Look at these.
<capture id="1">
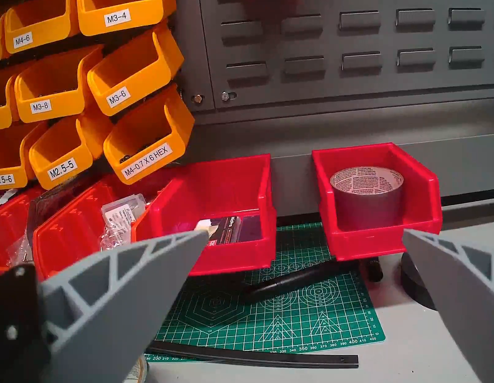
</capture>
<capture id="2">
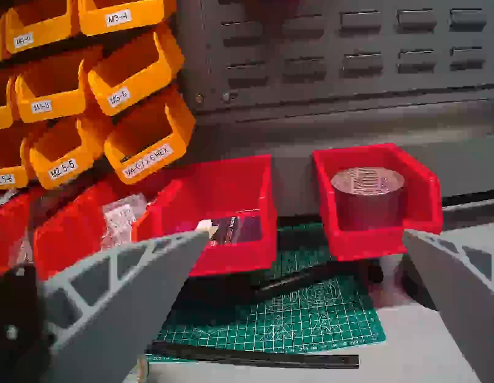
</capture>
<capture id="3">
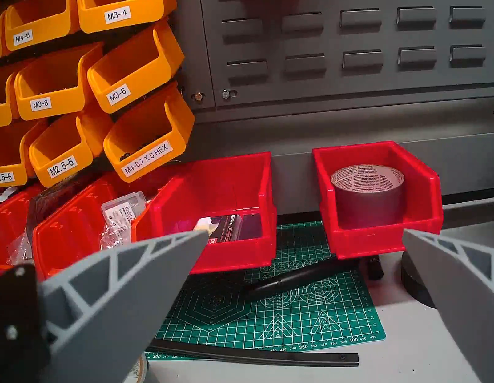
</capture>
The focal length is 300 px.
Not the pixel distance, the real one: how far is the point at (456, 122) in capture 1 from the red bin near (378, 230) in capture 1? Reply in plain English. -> Just about 271 mm.
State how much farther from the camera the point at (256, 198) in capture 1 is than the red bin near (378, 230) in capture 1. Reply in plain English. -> 135 mm, approximately.
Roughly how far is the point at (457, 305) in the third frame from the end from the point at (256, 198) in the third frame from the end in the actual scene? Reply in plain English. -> roughly 318 mm
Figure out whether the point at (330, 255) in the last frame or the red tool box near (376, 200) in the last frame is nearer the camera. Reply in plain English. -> The red tool box near (376, 200) in the last frame is nearer.
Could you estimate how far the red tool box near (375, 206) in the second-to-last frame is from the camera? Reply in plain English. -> About 285 mm from the camera.
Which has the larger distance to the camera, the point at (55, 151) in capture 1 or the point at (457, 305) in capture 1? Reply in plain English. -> The point at (55, 151) in capture 1, it's more distant.
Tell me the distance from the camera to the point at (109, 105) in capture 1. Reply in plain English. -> About 317 mm from the camera.
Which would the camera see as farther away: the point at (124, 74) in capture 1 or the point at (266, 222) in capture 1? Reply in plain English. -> The point at (124, 74) in capture 1 lies farther out.
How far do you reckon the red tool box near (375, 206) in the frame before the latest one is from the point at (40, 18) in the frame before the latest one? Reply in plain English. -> I get 457 mm.
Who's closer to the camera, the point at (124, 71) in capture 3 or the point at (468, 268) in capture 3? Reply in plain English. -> Closer: the point at (468, 268) in capture 3
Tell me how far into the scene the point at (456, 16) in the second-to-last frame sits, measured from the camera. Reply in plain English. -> Estimated at 303 mm.
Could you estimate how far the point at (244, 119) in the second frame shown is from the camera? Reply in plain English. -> 393 mm, roughly.
